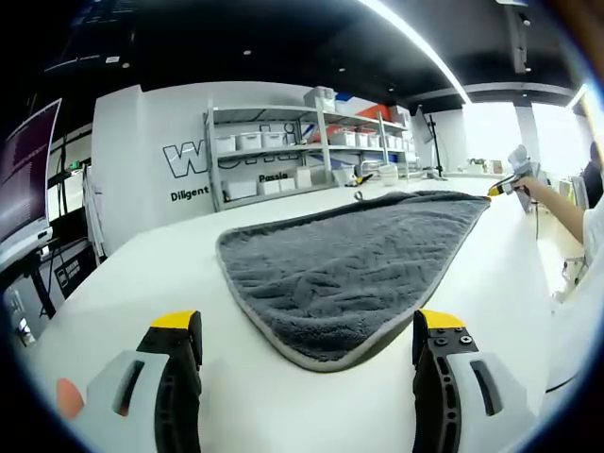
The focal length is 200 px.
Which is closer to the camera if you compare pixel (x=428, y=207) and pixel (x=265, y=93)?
Between pixel (x=265, y=93) and pixel (x=428, y=207), the nearer to the camera turns out to be pixel (x=428, y=207).

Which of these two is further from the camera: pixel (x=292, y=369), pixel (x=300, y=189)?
From the camera's viewpoint, the farther of pixel (x=292, y=369) and pixel (x=300, y=189) is pixel (x=300, y=189).

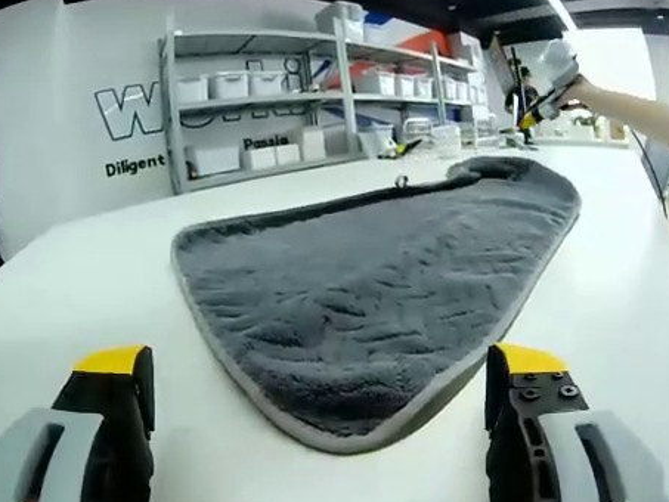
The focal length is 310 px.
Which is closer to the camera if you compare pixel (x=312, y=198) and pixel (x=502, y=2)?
Between pixel (x=502, y=2) and pixel (x=312, y=198), the nearer to the camera turns out to be pixel (x=312, y=198).

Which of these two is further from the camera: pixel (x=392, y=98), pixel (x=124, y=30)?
From the camera's viewpoint, the farther of pixel (x=392, y=98) and pixel (x=124, y=30) is pixel (x=392, y=98).

